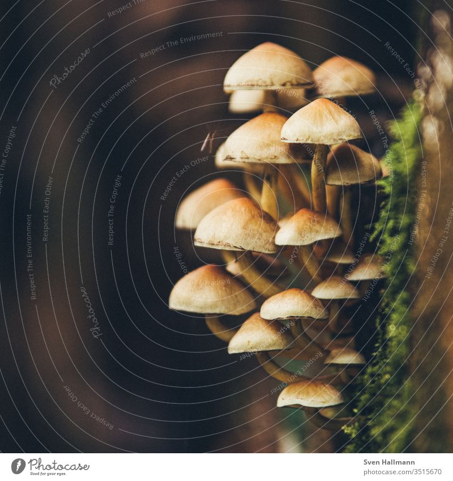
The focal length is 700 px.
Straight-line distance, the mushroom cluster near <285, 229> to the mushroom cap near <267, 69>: 6.4 centimeters.
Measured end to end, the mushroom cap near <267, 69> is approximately 3.3 centimeters.
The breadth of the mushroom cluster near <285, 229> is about 7.4 centimeters.
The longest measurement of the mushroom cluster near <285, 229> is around 15.0 centimeters.
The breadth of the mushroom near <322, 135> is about 3.1 centimeters.
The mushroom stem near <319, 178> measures 0.6 centimeters across.
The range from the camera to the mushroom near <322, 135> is 27.2 centimeters.
